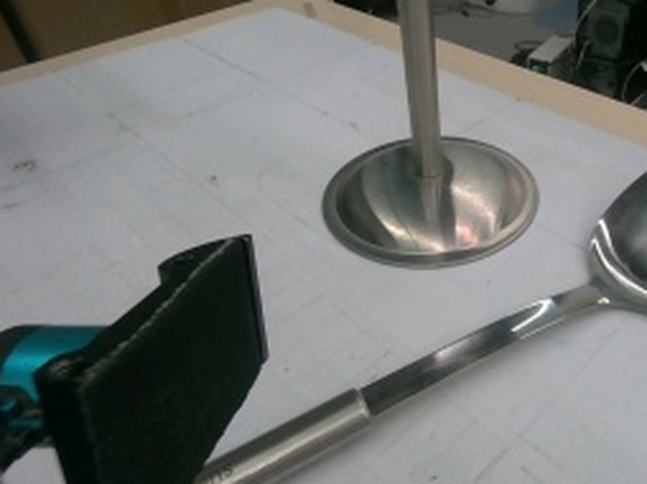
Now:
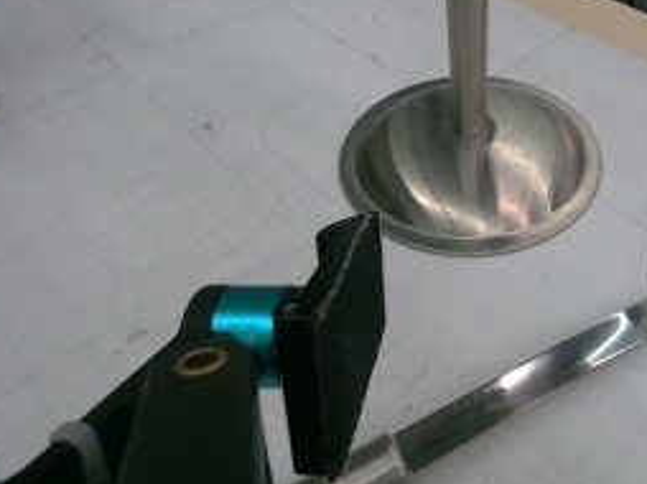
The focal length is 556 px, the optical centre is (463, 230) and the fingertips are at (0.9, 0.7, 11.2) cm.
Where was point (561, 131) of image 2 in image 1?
[507, 173]
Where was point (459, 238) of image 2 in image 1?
[419, 253]
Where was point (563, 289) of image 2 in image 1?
[503, 289]
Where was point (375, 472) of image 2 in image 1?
[345, 416]
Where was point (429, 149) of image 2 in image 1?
[396, 187]
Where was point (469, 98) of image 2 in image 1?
[427, 147]
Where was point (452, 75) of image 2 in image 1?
[412, 130]
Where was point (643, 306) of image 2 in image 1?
[564, 295]
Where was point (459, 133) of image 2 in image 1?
[420, 175]
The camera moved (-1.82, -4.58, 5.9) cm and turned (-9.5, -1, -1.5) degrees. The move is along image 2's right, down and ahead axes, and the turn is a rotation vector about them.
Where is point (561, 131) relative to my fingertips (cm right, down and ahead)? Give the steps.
In image 1: (507, 173)
Lens distortion: small
With the camera's turn undone = (507, 173) rotated by (9.5, 1, 1.5) degrees = (521, 79)
Parallax in y = 79 - 131 = -52 px
Pixels from centre = 79 - 230 = -151 px
Depth = (focal length · move down - pixels from centre · move ahead) / parallax = (556 · (-4.58) - (-151) · 5.9) / (-52) = (-2546.48 - (-890.9)) / (-52) = -1655.58 / (-52) = 31.8 cm
Right of the camera = (x - centre x) · depth / focal length = (561 - 463) · 31.8 / 556 = 5.6 cm
Down from the camera = (y - centre y) · depth / focal length = (131 - 230) · 31.8 / 556 = -5.7 cm
Offset = (right, down, depth) - fingertips = (5.6, -5.7, 31.8) - (0.9, 0.7, 11.2) = (4.7, -6.4, 20.6) cm
Between the fingers? no
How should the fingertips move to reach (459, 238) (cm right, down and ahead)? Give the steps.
In image 1: (419, 253)
Lens distortion: small
With the camera's turn undone = (419, 253) rotated by (9.5, 1, 1.5) degrees = (429, 159)
Parallax in y = 159 - 238 = -79 px
Pixels from centre = 159 - 230 = -71 px
Depth = (focal length · move down - pixels from centre · move ahead) / parallax = (556 · (-4.58) - (-71) · 5.9) / (-79) = (-2546.48 - (-418.9)) / (-79) = -2127.58 / (-79) = 26.9 cm
Right of the camera = (x - centre x) · depth / focal length = (459 - 463) · 26.9 / 556 = -0.2 cm
Down from the camera = (y - centre y) · depth / focal length = (238 - 230) · 26.9 / 556 = 0.4 cm
Offset = (right, down, depth) - fingertips = (-0.2, 0.4, 26.9) - (0.9, 0.7, 11.2) = (-1.1, -0.3, 15.7) cm
Between the fingers? no
